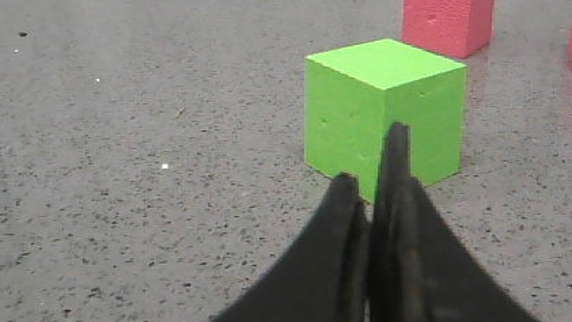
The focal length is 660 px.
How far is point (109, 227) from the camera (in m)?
0.298
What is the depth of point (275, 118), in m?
0.420
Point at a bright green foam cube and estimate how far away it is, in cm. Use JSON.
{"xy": [364, 87], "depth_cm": 31.3}
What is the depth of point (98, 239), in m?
0.289
